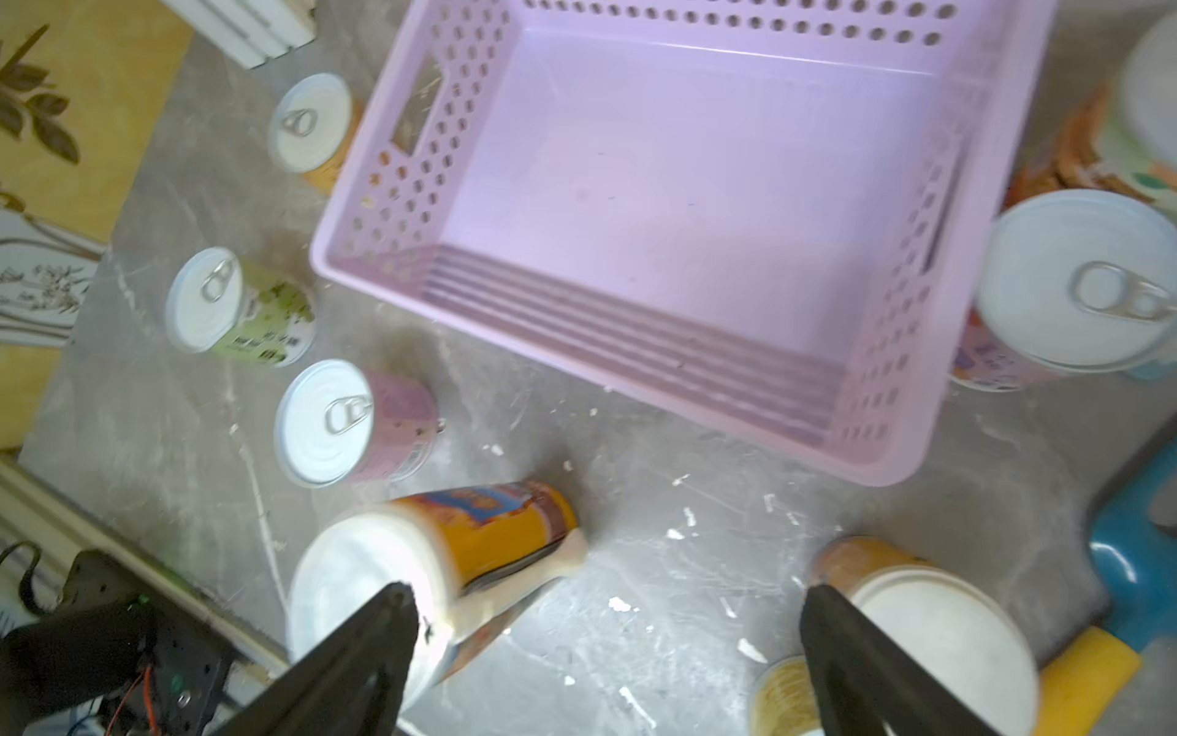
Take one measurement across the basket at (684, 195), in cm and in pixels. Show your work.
Actual size ≈ 34.7 cm
Edge pixels: (382, 74), (983, 249)
Apparent size = √((983 − 382)² + (249 − 74)²) = 626 px
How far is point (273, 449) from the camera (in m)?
0.349
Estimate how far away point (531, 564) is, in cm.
19.4
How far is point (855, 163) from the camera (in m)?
0.265
